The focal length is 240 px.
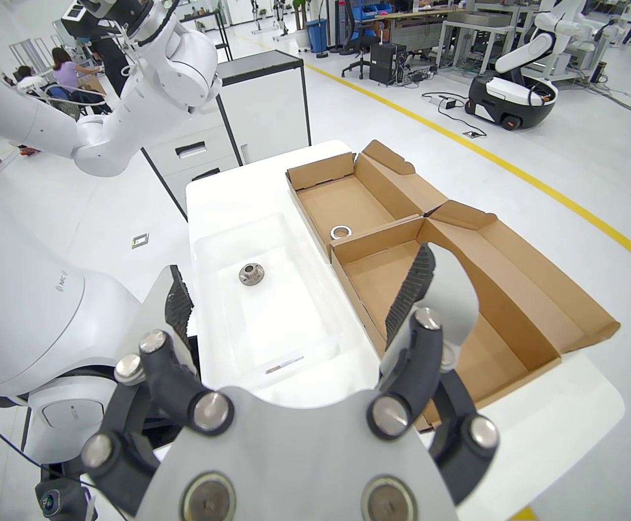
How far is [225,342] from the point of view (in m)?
0.437

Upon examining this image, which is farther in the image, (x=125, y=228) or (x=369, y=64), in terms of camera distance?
(x=369, y=64)

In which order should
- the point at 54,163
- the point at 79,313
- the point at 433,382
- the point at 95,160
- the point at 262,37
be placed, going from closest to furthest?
the point at 433,382 < the point at 79,313 < the point at 95,160 < the point at 54,163 < the point at 262,37

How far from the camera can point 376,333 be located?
0.354m

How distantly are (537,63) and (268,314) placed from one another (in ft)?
14.000

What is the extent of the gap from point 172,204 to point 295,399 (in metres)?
1.967

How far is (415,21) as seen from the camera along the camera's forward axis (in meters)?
3.086

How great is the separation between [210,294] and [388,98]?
3.241m

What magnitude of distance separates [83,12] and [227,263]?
0.488 meters

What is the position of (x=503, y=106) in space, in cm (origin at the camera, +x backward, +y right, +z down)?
(-201.9, 182.2, -131.2)

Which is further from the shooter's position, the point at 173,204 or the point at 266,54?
the point at 173,204

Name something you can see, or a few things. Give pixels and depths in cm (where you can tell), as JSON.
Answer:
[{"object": "grey flanged hub", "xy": [251, 273], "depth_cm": 50.7}, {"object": "grey cabinet", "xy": [257, 98], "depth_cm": 98.1}, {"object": "smaller ring", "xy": [340, 232]}]

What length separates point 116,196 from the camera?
7.022 ft

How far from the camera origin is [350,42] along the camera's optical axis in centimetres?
364.5

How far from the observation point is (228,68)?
1005mm

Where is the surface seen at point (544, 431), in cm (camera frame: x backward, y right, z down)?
(-29.1, 34.0, 25.6)

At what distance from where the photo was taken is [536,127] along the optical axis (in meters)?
2.031

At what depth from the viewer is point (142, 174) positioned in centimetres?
231.5
